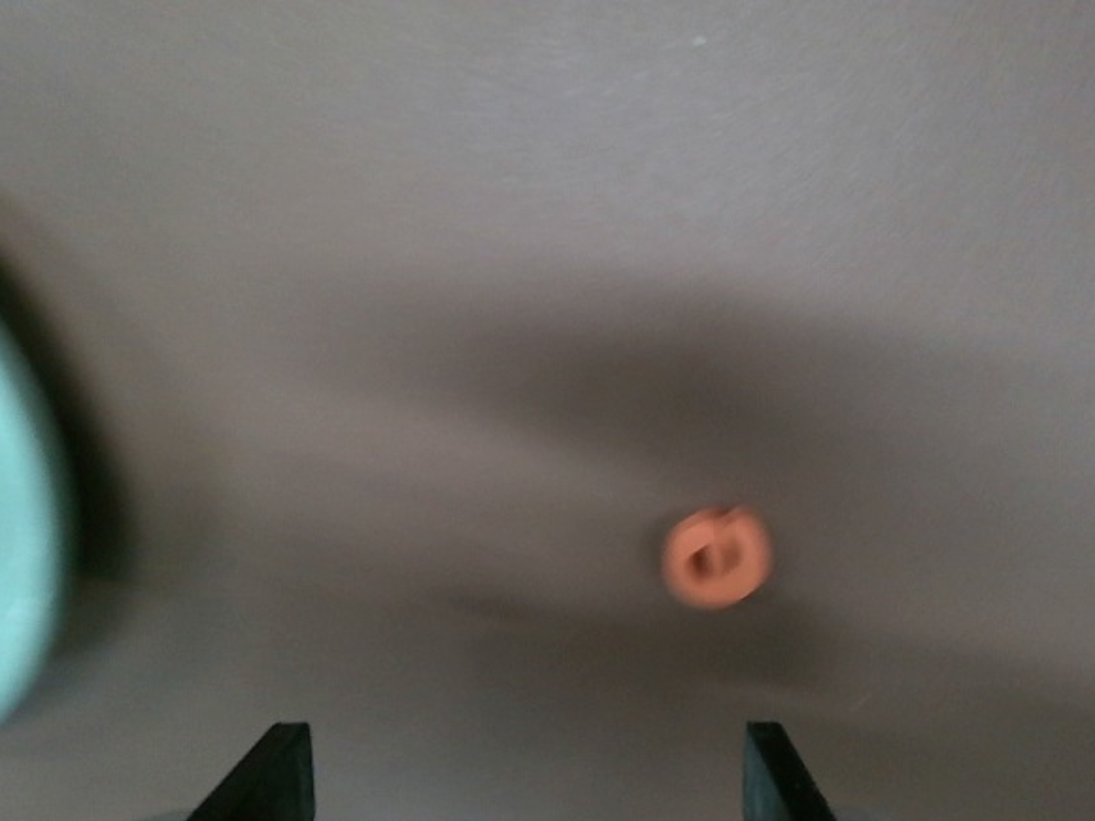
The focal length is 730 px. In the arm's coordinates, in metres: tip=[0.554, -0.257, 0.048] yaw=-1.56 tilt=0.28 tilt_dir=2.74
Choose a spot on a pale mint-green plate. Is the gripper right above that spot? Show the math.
Pale mint-green plate: at (14, 461)
Going straight down, the gripper lands at: (559, 615)
Offset right in the picture ≈ -0.141 m
Offset up in the picture ≈ 0.053 m
Picture right, in the arm's axes = (cos(yaw), sin(yaw)) = (cos(-1.56), sin(-1.56)) = (0.011, -1.000)
Picture up, in the arm's axes = (-sin(yaw), cos(yaw)) = (1.000, 0.011)
Move = offset right × picture right + offset up × picture up = -0.141 × (0.011, -1.000) + 0.053 × (1.000, 0.011) = (0.051, 0.142) m
Target = tip + move = (0.554, -0.257) + (0.051, 0.142) = (0.605, -0.115) m
Length of the move = √(0.051² + 0.142²) = 0.151 m
Lined up (within 0.02 m)? 0.151 ≥ 0.02, so no
